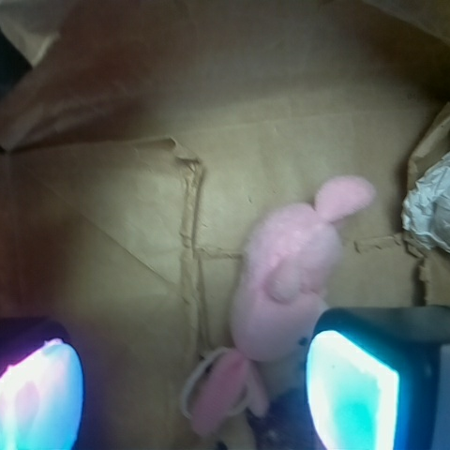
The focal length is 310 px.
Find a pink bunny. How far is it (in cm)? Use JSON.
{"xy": [295, 247], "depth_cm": 10.9}
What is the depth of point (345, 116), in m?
0.148
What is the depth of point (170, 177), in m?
0.143
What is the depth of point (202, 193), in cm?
14.7
